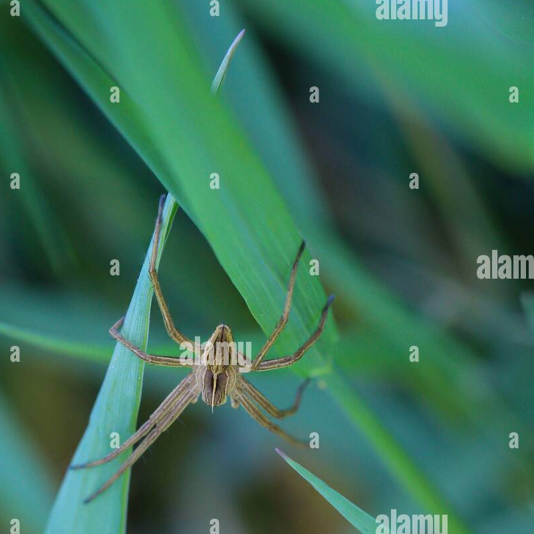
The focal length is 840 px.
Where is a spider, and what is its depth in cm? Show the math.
Position in the image: (209, 374)
Edge pixels: (72, 468), (333, 296)
Size in the image = √((333 − 72)² + (468 − 296)²) = 313 px
Physical size ≈ 4.3 cm
Distance from the camera = focal length × physical size / size in the image = 840 × 4.3 / 313 = 11.5 cm
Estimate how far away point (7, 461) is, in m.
0.13
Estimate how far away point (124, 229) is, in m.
0.15
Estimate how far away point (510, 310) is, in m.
0.14
